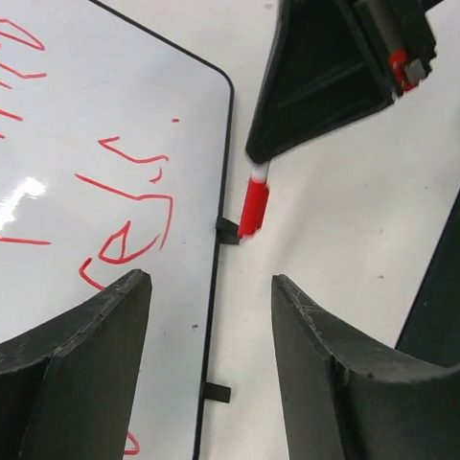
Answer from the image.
Prompt: Please say distance from gripper finger tip until the marker at x=256, y=198. (in m)
Response: ~0.119 m

Prompt: What's the approach distance from the fingertips to the whiteboard at x=22, y=141 in m?
Response: ~0.180 m

Prompt: Align with the whiteboard at x=22, y=141: left or right?
Response: left

